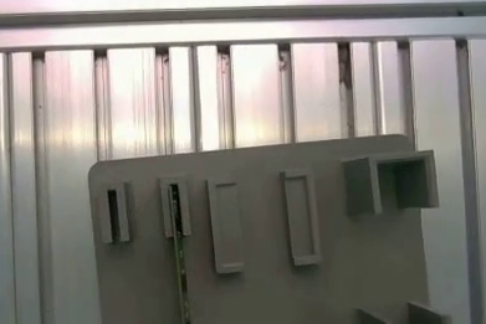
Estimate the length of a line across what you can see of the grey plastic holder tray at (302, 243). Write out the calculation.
Physical size ~ 20.4 cm
Edges: (103, 321), (426, 291)
Apparent size = sqrt((426 - 103)**2 + (321 - 291)**2) = 324 px
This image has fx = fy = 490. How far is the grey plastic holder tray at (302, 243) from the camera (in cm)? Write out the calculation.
Distance from the camera = focal length * physical size / apparent size = 490 * 20.4 / 324 = 30.9 cm
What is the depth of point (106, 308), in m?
0.30
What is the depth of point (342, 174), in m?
0.31
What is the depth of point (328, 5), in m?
0.32
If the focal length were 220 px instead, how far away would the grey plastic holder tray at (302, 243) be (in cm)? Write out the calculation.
Distance from the camera = focal length * physical size / apparent size = 220 * 20.4 / 324 = 13.9 cm
